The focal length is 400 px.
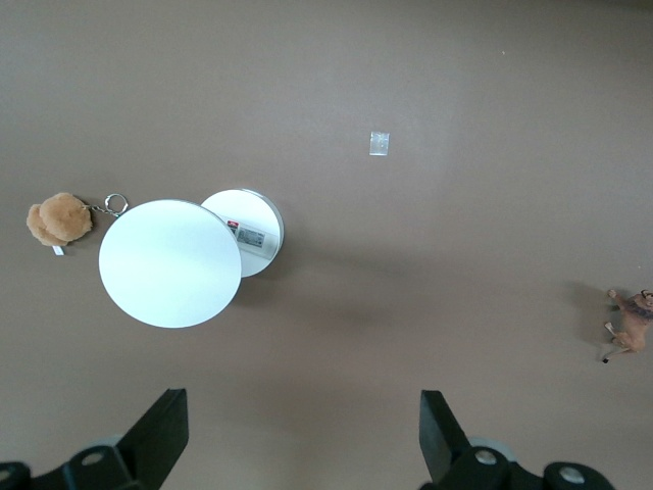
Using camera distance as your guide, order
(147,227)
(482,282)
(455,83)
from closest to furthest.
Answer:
(147,227) → (455,83) → (482,282)

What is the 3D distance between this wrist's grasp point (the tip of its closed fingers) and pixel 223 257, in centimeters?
20.8

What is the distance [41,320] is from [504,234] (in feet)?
2.250

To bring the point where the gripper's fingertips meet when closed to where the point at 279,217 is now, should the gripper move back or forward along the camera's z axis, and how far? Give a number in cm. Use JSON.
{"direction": "forward", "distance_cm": 36.7}

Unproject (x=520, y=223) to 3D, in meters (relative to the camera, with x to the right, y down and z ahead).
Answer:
(0.267, -0.037, 0.549)

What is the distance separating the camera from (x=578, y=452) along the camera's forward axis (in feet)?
2.032

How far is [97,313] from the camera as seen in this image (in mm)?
579

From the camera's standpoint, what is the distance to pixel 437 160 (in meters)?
0.533

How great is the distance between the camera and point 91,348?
1.938 ft

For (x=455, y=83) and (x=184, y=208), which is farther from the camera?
(x=455, y=83)

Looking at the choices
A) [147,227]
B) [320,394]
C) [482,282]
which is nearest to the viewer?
[147,227]

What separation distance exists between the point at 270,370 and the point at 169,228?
33.3cm

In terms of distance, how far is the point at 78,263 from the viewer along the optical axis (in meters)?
0.565

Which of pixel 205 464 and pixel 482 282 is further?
pixel 205 464

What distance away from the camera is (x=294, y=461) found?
0.626 m

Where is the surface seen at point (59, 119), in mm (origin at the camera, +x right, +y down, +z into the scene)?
(-362, -174, 525)

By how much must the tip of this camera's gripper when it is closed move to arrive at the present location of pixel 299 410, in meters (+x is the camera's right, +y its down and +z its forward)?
(-0.036, 0.187, 0.444)

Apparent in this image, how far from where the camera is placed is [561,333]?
58.1cm

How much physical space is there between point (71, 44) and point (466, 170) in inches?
21.40

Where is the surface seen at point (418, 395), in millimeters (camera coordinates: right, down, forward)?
(136, 223, 601)

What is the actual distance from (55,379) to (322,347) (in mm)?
414

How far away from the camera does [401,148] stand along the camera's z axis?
20.87 inches

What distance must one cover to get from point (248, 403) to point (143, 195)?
13.57 inches

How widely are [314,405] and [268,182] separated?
13.53 inches

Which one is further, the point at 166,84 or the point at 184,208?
the point at 166,84

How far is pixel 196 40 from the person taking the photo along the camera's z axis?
505mm

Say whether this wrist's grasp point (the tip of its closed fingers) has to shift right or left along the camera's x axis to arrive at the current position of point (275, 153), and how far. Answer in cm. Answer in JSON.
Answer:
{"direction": "left", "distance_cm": 6.2}
